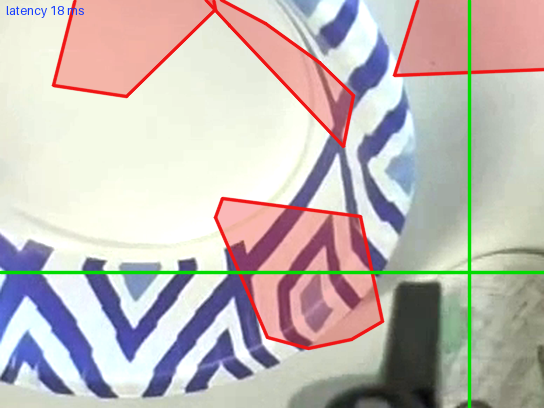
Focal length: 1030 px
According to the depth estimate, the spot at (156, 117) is 28 cm from the camera.
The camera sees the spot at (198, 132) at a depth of 28 cm.
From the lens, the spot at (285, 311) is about 27 cm away.
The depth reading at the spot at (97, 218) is 30 cm.
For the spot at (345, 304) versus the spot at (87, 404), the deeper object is the spot at (87, 404).
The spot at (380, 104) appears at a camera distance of 23 cm.
